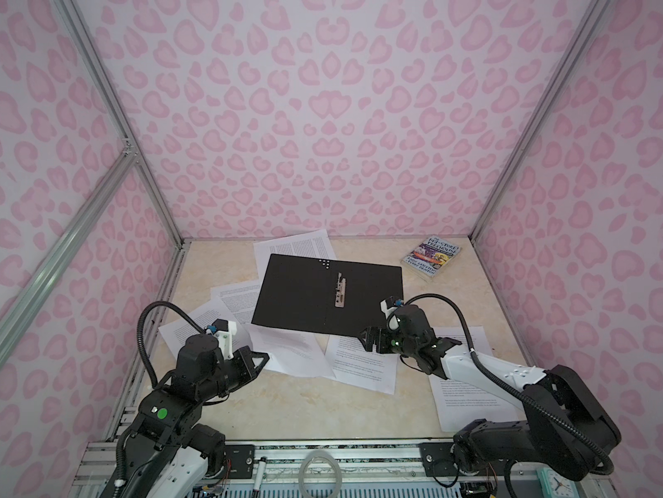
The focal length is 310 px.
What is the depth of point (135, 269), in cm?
100.0
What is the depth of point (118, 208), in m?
0.910
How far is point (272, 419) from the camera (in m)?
0.819
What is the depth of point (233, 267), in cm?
114.9
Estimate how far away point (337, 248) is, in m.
1.209
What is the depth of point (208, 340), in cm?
55.4
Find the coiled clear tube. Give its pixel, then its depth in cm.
(315, 453), 78.5 cm
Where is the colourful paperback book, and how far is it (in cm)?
(431, 255), 114.7 cm
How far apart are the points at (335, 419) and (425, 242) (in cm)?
72.5
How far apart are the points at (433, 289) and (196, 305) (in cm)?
81.7
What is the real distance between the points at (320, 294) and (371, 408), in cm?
39.4
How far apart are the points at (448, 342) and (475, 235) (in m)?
0.729
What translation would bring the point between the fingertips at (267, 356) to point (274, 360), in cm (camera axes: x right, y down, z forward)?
1.4, 1.0, 0.2
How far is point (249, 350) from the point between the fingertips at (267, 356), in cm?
8.8
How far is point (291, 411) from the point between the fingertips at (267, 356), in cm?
22.0
